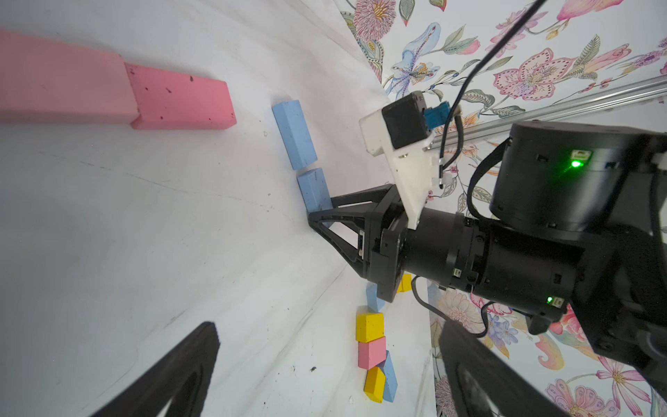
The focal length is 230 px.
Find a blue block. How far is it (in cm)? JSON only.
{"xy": [288, 113], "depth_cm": 22.3}
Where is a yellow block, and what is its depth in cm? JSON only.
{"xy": [369, 322], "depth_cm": 30.9}
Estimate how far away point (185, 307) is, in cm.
14.2
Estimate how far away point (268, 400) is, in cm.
18.2
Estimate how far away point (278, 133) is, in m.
0.228
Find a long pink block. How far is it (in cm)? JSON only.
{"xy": [63, 83], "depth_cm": 9.9}
